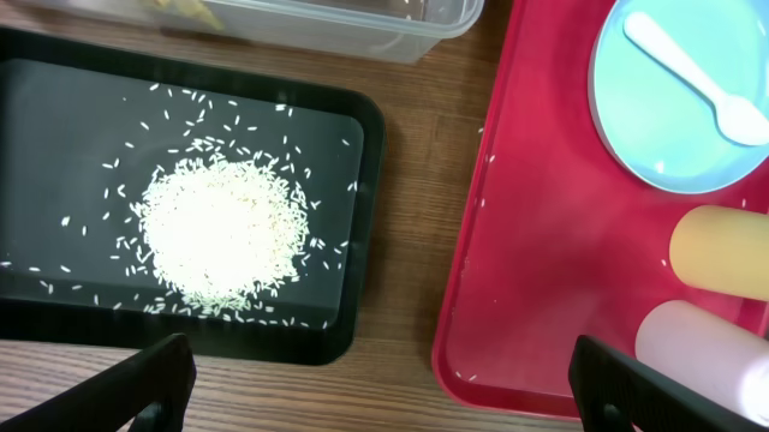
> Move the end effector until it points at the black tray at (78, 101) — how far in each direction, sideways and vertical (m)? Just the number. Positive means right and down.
(-0.208, -0.028)
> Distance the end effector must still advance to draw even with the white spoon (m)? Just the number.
0.256
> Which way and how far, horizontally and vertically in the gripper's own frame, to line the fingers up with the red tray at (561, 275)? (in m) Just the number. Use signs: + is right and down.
(0.149, 0.116)
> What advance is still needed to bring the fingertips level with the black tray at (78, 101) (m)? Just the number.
0.199
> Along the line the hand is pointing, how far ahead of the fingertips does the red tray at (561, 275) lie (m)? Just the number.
0.202
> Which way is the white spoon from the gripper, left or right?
right
